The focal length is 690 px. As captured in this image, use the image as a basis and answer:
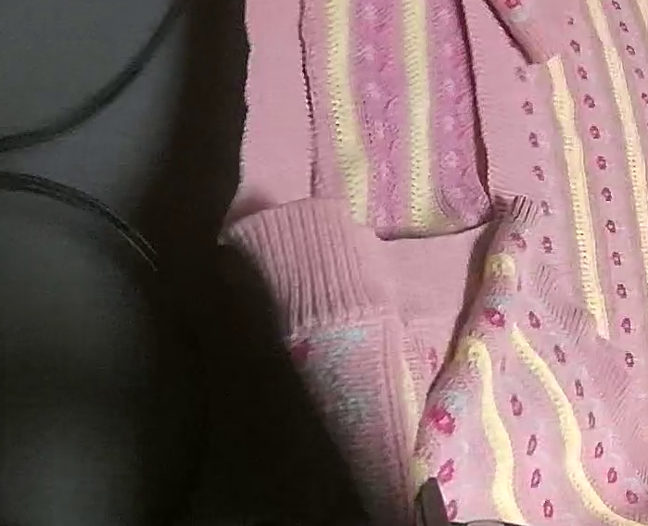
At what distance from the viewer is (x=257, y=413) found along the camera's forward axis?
23.3 cm

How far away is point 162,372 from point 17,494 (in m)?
0.06

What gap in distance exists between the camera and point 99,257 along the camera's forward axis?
22.6 centimetres

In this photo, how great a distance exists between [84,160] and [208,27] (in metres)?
0.07

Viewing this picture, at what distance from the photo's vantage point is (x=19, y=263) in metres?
0.22

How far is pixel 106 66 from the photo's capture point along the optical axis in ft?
0.80

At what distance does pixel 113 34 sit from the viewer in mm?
250

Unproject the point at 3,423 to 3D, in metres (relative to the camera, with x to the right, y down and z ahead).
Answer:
(-0.104, 0.049, 0.201)

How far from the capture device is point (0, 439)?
0.20 meters

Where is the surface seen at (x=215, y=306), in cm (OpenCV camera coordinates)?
(-3.8, 1.5, 23.8)

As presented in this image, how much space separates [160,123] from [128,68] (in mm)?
26

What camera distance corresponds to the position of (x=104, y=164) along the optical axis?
0.23 meters

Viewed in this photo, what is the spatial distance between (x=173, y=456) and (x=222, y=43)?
0.516 ft

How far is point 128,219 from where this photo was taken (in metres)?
0.23

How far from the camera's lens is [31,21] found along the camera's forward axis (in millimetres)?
238

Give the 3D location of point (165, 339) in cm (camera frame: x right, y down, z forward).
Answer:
(-5.4, 2.5, 22.8)
